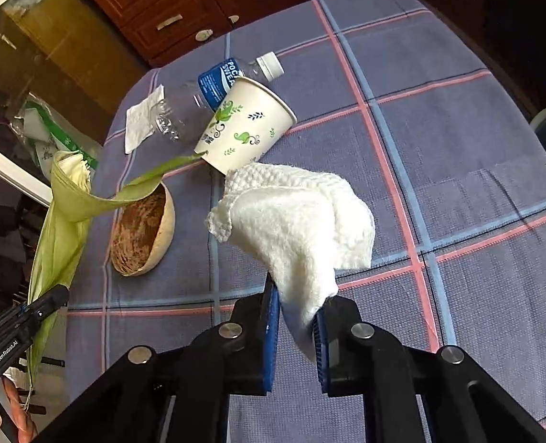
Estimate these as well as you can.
- Where along the depth axis is pixel 530,140, counting from the camera, in inches? Round it. Say it as you would aloud.
- Seven inches.
- Pixel 430,258 and pixel 496,4: which one is nearer to the camera?
- Pixel 430,258.
- Depth of pixel 139,285 from the viewer, in inches? Round it. Say it as you would aloud.
- Twelve inches.
- What's the depth to pixel 527,130, in inches? Round it. Say it as you would aloud.
- Seven inches.
- Check whether the distance from the camera to pixel 467,296 exceeds 3 inches. (yes/no)
- Yes.
- What is the depth value of pixel 536,161, in inches? Round it. Say it as you would aloud.
- Seven inches.
- What's the 3D distance pixel 496,4 to pixel 467,296, in inches? Round it. Say it as you would aloud.
- Thirty-four inches.
